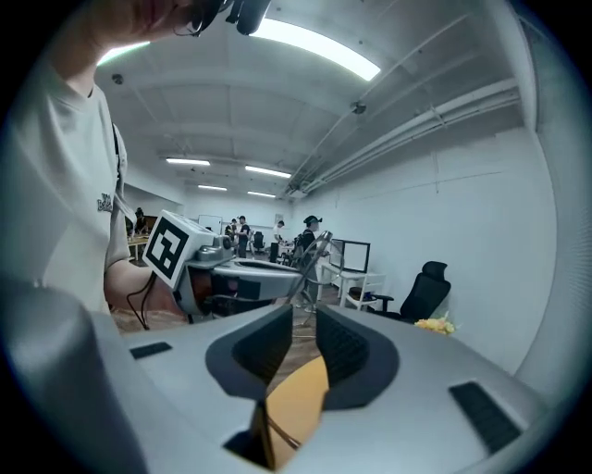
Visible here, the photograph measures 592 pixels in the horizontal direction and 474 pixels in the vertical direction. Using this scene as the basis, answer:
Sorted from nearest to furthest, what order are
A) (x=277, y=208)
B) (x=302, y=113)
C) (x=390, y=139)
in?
(x=390, y=139), (x=302, y=113), (x=277, y=208)

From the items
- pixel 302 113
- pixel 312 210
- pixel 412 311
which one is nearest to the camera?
pixel 412 311

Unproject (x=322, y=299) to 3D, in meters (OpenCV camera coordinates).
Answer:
(0.405, 1.274, 2.668)

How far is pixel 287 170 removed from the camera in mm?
4630

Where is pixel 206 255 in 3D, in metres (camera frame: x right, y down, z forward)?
(-0.105, 0.020, 0.136)

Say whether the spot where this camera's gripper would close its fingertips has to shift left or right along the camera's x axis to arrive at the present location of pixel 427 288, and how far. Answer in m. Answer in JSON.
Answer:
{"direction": "right", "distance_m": 1.351}

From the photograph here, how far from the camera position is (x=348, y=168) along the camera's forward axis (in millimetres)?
2575

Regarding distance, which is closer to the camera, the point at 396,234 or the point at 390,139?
the point at 390,139

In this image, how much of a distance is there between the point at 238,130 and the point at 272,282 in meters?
4.006

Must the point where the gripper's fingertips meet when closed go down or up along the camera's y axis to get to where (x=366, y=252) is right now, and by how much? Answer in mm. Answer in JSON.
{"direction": "down", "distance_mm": 178}

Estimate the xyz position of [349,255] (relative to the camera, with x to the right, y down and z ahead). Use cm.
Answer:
(71.3, 29.7, 205.3)

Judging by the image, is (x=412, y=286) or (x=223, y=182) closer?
(x=412, y=286)

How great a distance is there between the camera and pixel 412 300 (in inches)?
50.30

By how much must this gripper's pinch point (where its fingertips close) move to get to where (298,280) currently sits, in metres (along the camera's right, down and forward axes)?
(0.003, -0.004, 0.046)

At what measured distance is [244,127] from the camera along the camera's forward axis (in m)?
2.659

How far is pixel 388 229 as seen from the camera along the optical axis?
2104 mm

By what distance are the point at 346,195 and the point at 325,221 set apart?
42.94 inches

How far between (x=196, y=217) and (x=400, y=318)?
7244mm

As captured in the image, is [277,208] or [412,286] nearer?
[412,286]

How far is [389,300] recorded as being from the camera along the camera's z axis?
4.601ft

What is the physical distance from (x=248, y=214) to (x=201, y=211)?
2.168 metres

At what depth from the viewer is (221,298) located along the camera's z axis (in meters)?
0.138

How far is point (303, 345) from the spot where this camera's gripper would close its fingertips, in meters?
1.752

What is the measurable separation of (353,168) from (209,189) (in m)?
5.845

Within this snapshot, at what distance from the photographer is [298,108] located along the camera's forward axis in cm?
214.6

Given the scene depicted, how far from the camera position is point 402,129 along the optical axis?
4.169ft

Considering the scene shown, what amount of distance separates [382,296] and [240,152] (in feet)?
16.043
